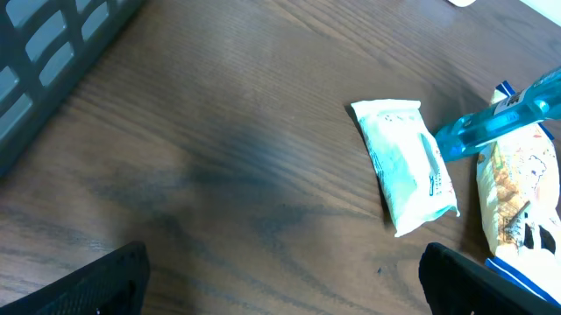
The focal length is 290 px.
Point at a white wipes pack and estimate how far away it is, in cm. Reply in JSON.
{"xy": [409, 167], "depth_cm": 23.3}
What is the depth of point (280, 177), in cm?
22.3
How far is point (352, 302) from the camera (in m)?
0.21
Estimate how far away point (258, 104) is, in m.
0.24
